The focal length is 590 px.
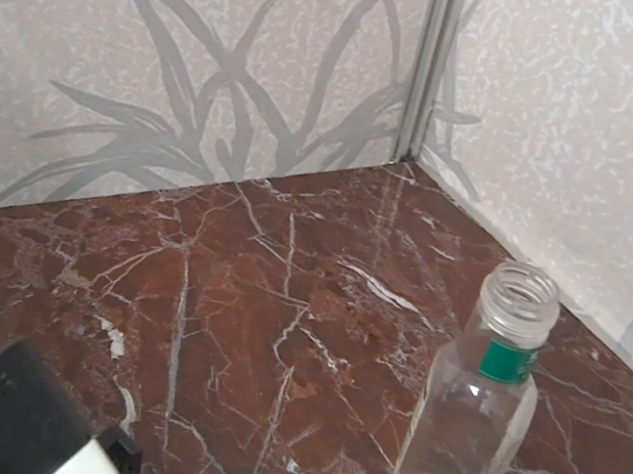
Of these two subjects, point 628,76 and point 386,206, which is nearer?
point 628,76

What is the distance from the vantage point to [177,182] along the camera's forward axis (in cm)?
79.5

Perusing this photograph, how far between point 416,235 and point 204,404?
347 mm

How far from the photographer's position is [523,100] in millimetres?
738

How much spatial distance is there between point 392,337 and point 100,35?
44.7 cm

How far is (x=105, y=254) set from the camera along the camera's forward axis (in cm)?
60.7

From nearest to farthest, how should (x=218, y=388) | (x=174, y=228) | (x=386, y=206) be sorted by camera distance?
(x=218, y=388) → (x=174, y=228) → (x=386, y=206)

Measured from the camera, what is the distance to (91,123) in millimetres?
697

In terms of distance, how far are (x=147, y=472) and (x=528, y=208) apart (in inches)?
21.13

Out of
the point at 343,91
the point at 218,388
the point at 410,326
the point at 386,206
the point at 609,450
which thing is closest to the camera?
the point at 218,388

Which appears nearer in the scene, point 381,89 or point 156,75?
point 156,75

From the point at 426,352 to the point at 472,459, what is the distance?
0.656 ft

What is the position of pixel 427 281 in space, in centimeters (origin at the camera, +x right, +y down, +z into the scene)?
(11.7, 4.3, 67.1)

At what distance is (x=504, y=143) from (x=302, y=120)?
0.264 m

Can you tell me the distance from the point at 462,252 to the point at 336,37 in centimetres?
30.6

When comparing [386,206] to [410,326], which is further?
[386,206]

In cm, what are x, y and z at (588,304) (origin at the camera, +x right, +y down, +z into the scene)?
(29.4, 6.5, 70.1)

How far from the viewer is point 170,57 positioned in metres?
0.694

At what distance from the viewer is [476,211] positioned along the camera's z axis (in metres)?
0.834

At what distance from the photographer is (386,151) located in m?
0.924

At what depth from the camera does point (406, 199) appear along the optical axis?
2.596 ft

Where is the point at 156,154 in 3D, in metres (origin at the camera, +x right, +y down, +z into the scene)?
(-0.217, -0.104, 0.759)

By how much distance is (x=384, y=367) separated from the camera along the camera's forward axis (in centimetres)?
56.4
